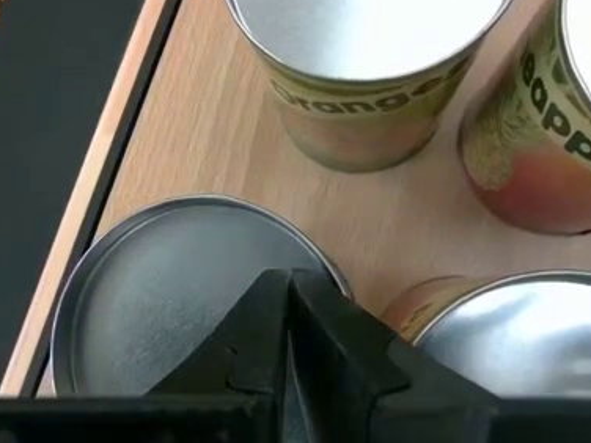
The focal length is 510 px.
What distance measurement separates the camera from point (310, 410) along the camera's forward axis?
0.089 m

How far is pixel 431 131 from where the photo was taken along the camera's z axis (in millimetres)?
180

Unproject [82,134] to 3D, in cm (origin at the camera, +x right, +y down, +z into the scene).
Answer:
(-48.3, -19.7, 110.3)

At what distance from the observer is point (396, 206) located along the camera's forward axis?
0.198 meters

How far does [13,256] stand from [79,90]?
16.13 inches

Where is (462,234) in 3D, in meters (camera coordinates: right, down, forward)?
(0.061, 0.005, 0.195)

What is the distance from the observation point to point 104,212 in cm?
20.9

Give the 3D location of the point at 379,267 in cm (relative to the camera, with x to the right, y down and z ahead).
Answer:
(3.1, 1.7, 19.6)

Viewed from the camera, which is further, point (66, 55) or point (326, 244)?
point (66, 55)

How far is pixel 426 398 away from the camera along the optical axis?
0.198 feet

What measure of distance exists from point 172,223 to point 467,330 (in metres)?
0.072

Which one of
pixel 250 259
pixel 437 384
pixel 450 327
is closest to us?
pixel 437 384

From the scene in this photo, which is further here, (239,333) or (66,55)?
(66,55)

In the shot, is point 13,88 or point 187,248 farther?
point 13,88

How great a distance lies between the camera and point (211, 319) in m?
0.123

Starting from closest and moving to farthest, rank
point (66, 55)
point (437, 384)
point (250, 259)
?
point (437, 384) → point (250, 259) → point (66, 55)

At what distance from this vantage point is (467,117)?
187 millimetres

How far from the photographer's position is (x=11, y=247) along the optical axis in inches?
43.30

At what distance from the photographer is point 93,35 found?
3.685ft

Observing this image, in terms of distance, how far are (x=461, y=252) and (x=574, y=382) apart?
0.107 metres

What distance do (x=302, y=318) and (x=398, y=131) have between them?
7.7 cm

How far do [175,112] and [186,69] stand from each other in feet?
0.062

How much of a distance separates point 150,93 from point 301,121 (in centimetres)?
9.2
